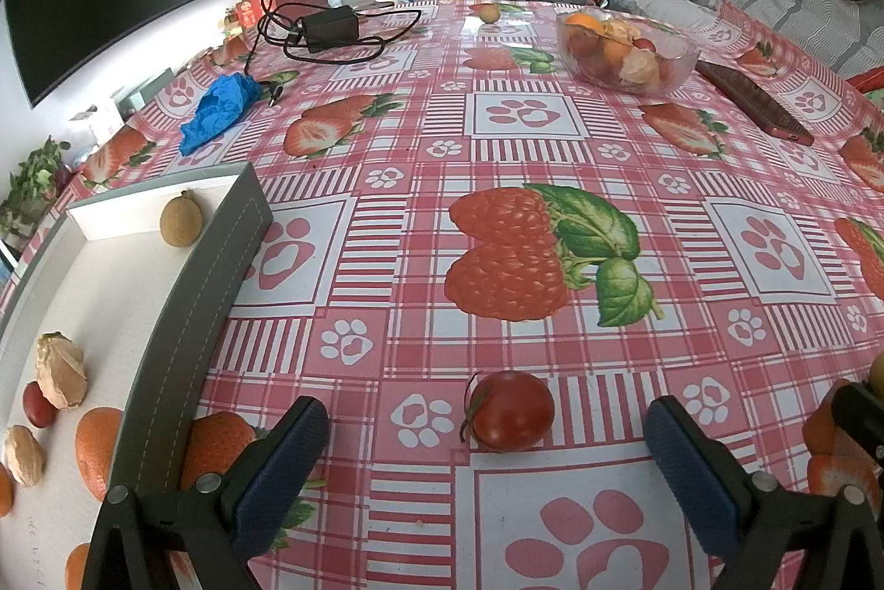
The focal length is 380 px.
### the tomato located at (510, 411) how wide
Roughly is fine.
roughly 24 millimeters

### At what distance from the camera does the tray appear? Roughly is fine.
Approximately 91 millimeters.

